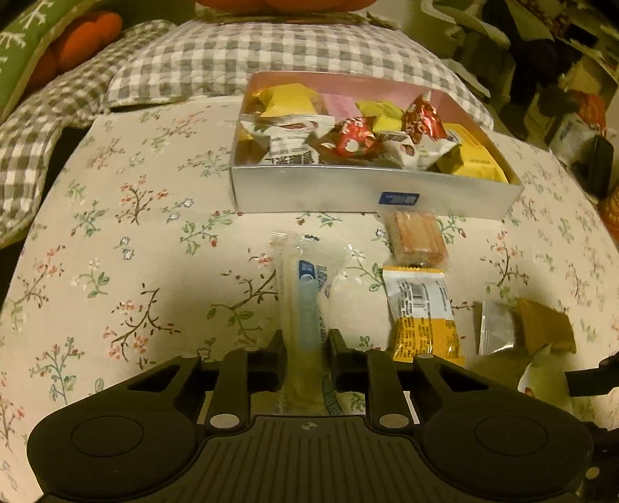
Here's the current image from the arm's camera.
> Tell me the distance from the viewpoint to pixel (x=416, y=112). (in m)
roughly 0.222 m
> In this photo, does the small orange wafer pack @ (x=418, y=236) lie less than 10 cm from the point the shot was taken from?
no
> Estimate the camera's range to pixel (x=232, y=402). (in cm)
roughly 6.7 cm
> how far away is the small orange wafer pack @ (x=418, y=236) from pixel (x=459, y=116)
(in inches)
roughly 8.2 in
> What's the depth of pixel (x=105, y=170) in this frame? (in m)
roughly 0.224 m
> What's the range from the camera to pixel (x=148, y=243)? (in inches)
roughly 7.4 in
